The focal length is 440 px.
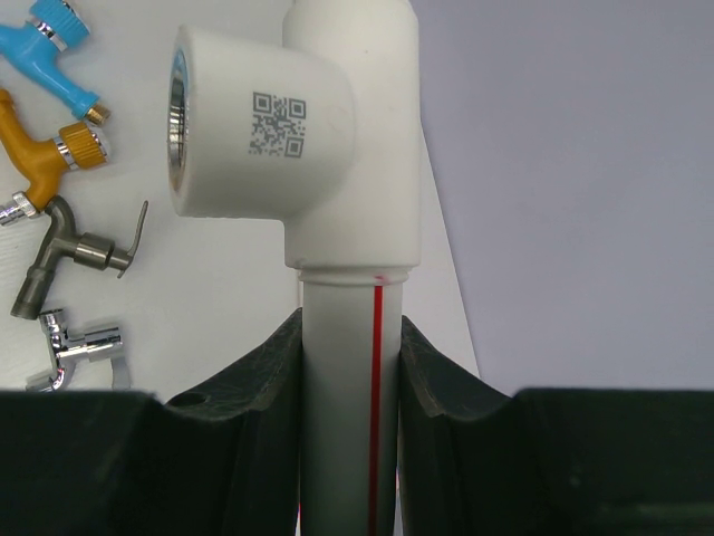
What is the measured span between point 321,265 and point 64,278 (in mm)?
389

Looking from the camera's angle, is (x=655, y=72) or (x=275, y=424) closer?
(x=275, y=424)

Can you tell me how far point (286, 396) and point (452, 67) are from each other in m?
0.59

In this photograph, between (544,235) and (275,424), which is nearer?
(275,424)

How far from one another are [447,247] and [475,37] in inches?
11.56

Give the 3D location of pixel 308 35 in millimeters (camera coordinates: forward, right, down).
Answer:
(96, -11, -51)

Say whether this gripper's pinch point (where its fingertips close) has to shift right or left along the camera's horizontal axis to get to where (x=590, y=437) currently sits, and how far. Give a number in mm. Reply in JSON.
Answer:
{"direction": "right", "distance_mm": 20}

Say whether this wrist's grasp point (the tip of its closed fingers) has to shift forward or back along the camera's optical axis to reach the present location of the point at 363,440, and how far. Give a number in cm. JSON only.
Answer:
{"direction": "back", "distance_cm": 4.4}

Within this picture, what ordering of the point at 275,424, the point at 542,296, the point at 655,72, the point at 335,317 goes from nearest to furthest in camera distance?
the point at 275,424, the point at 335,317, the point at 655,72, the point at 542,296

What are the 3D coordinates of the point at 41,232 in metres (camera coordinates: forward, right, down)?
(0.379, -0.278, -0.030)

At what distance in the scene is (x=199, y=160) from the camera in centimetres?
7.7

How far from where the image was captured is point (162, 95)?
43.2 cm

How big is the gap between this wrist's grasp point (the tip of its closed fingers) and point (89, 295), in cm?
35.5

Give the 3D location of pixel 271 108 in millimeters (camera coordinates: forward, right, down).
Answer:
(81, -16, -30)

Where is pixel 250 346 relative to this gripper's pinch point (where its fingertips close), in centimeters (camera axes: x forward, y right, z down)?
(35.0, -12.1, 7.3)

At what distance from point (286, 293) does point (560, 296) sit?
0.36m

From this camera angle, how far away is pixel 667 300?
471 mm

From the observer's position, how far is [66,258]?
0.39 meters

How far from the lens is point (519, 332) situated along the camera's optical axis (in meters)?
0.65

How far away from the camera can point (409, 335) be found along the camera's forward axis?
0.382ft

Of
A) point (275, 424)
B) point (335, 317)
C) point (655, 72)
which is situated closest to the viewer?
point (275, 424)

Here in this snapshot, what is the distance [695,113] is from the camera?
39.3cm

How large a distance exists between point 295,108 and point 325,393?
0.07 meters

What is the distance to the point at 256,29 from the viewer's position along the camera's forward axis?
0.49 meters

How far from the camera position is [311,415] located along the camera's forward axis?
0.11m

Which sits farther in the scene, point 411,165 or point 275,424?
point 411,165

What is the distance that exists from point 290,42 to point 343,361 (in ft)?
0.24
